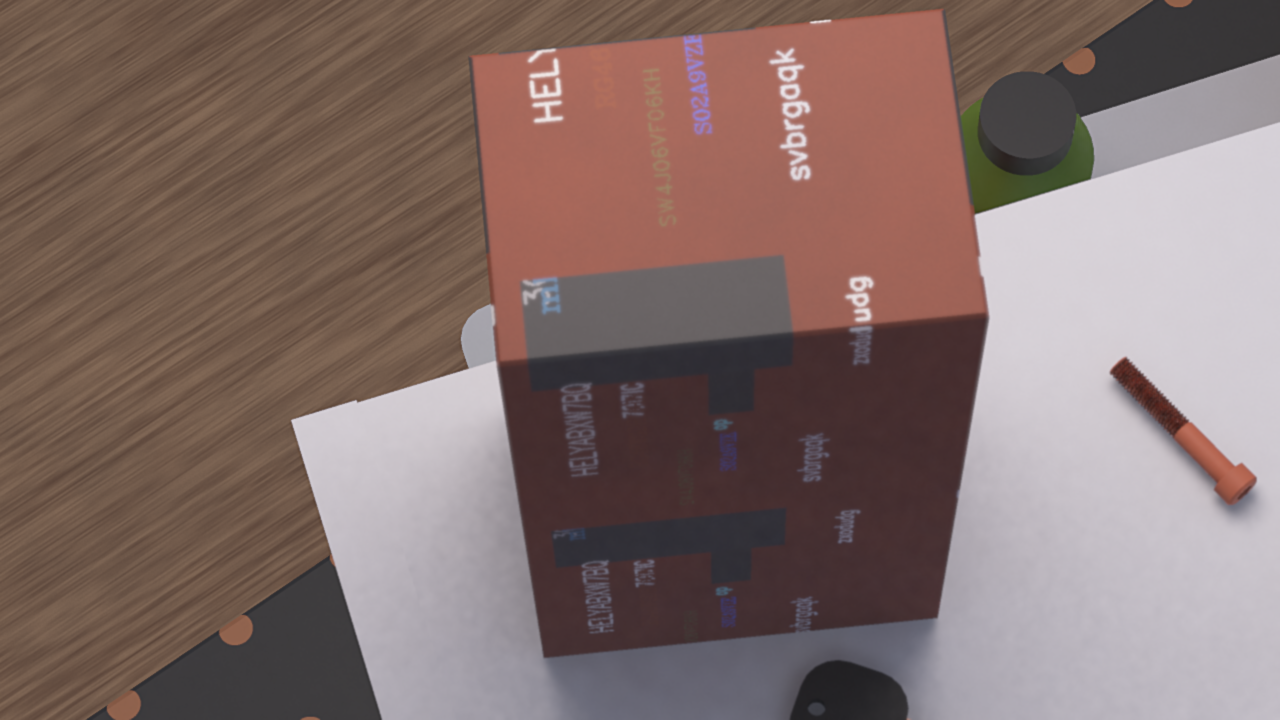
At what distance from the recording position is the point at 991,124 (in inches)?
45.21

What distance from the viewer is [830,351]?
69.1 cm

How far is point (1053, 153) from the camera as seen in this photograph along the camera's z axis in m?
1.145

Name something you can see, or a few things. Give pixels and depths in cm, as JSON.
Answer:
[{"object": "box", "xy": [732, 325], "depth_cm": 68.3}]

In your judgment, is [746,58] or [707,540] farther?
[707,540]

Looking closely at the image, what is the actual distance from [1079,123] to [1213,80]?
10.3 centimetres

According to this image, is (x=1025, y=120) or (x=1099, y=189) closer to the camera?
(x=1099, y=189)

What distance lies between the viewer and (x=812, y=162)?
695 mm

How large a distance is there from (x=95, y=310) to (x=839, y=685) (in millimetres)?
1224

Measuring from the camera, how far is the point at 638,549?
2.581 ft

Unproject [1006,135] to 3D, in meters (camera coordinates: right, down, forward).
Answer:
(0.114, -0.070, 1.147)

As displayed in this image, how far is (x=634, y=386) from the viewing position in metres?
0.698

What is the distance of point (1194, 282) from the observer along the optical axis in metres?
0.884

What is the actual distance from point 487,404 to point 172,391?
1142mm

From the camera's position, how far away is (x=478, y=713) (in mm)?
849

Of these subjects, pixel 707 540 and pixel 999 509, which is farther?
pixel 999 509

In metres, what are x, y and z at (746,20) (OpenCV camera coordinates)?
(0.060, -0.190, 2.073)

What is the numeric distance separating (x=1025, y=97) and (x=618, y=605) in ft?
1.242
